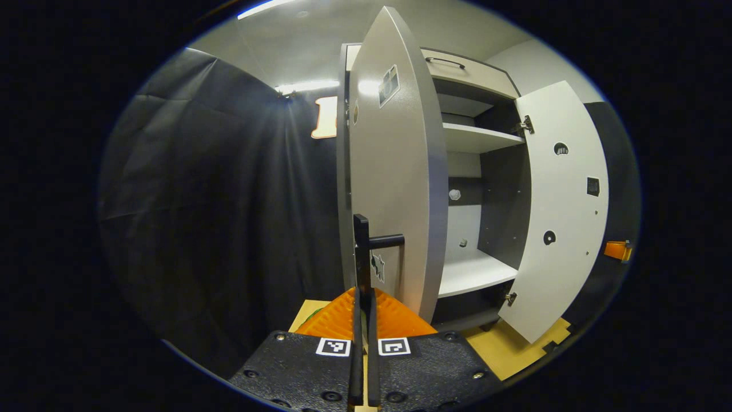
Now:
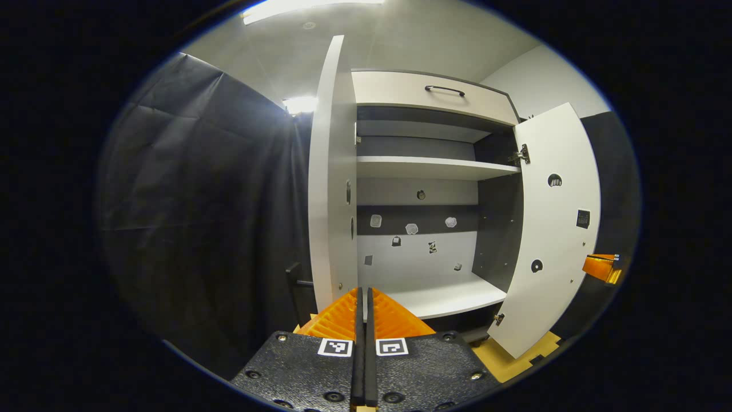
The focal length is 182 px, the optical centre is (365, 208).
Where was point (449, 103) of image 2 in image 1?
[450, 73]
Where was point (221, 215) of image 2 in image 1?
[213, 197]
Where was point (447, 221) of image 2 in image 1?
[451, 193]
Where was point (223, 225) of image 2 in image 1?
[216, 207]
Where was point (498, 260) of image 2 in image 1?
[505, 235]
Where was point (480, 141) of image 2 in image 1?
[481, 115]
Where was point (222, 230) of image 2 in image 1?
[215, 213]
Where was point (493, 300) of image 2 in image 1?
[504, 277]
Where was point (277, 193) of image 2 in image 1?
[271, 173]
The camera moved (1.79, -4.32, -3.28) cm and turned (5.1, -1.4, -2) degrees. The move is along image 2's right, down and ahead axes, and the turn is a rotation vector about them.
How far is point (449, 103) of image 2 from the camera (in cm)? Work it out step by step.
Match in image 1: (450, 73)
Lens distortion: too large to triangulate
Depth by eye ≈ 33.3 cm
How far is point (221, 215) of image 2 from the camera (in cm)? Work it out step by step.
Match in image 1: (213, 197)
Lens distortion: too large to triangulate
Depth by eye ≈ 46.4 cm
